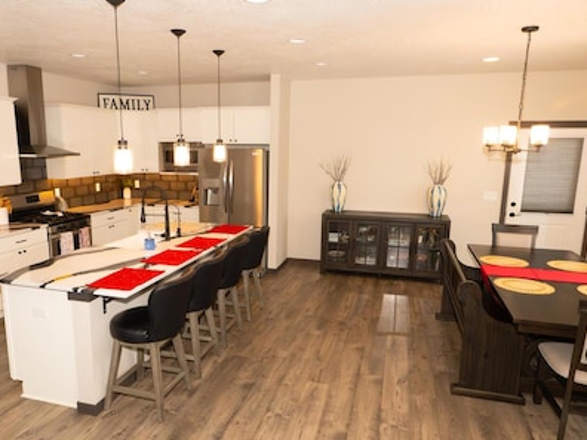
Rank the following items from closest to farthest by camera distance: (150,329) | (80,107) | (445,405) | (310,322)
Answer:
1. (150,329)
2. (445,405)
3. (310,322)
4. (80,107)

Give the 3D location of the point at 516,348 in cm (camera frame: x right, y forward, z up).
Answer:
(164, 350, -97)

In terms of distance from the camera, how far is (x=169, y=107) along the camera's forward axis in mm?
7202

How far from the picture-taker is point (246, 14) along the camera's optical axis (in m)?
3.23

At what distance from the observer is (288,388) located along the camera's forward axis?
11.7 ft

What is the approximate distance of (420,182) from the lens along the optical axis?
6.64 meters

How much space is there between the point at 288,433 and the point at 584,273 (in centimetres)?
290

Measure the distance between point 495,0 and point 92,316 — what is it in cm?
340

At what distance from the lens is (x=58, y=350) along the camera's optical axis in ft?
10.0

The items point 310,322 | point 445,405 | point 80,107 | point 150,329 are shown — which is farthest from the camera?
point 80,107

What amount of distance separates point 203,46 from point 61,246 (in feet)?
9.95

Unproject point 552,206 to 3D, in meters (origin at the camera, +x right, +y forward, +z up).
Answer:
(3.38, 6.31, 0.17)

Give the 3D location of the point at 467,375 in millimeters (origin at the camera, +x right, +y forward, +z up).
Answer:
(1332, 3594, -1209)

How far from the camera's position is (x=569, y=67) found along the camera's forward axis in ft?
18.9

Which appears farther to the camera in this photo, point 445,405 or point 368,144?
point 368,144

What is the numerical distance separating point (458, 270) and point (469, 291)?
285 mm

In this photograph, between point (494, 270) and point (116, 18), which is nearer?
point (116, 18)

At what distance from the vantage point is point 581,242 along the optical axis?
20.7 feet

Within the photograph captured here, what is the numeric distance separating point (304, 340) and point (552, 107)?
174 inches

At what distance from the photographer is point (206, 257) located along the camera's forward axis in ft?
13.9

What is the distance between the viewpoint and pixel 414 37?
408 centimetres

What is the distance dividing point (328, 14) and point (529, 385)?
10.4 ft

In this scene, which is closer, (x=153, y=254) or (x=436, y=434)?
(x=436, y=434)
